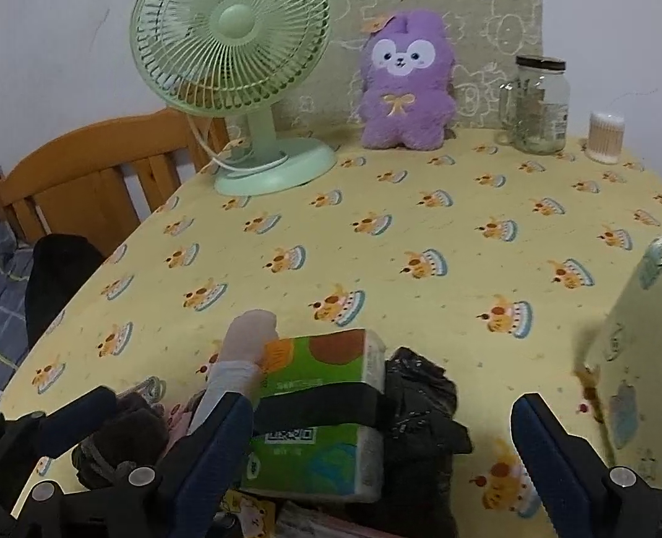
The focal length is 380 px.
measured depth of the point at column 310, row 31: 36.1cm
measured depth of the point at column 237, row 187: 47.3cm
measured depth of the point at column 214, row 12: 30.3cm
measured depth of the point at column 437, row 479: 13.3cm
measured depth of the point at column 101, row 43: 59.6cm
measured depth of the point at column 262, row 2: 31.2cm
